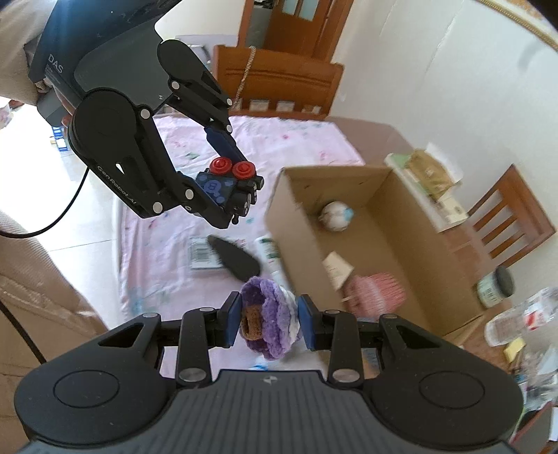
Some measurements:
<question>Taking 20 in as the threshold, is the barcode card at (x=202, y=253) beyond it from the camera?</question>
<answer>No</answer>
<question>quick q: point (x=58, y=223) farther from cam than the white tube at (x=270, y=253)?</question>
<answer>Yes</answer>
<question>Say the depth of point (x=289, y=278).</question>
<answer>13.6 in</answer>
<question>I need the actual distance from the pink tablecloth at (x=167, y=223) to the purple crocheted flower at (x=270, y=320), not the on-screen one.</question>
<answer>11.2 in</answer>
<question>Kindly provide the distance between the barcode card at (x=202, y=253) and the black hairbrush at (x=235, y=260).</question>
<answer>1.9 in</answer>
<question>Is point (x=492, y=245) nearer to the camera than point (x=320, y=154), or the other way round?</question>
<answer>Point (x=320, y=154)</answer>
